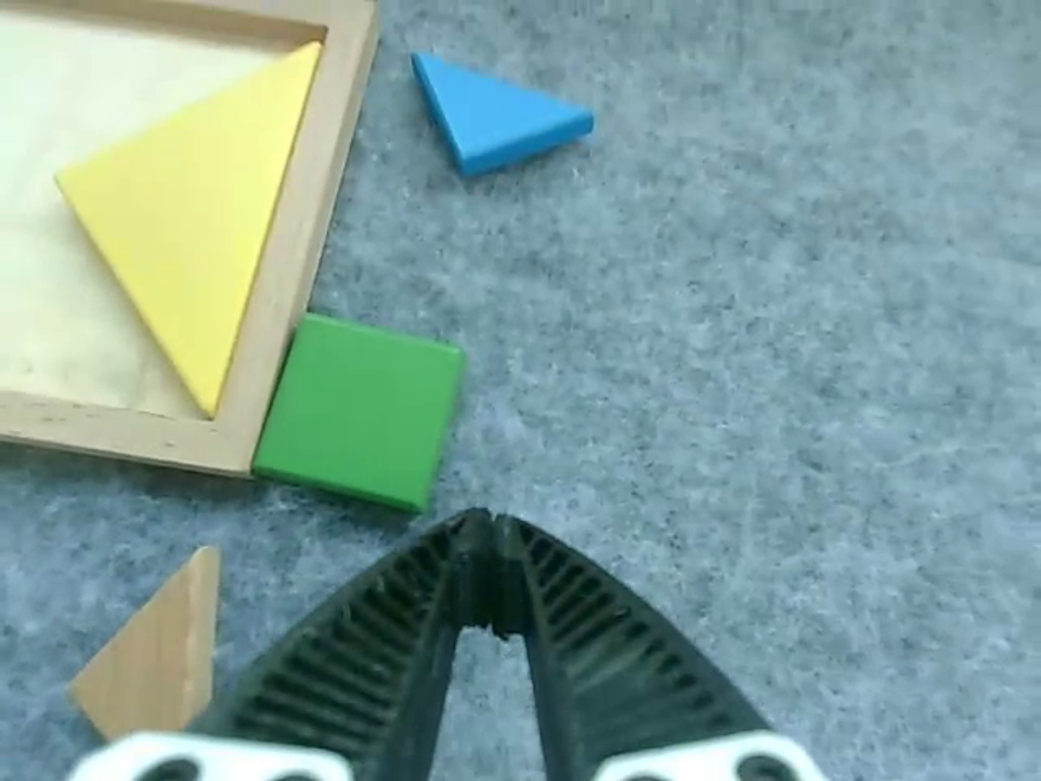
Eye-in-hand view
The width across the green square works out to 3.7 cm.
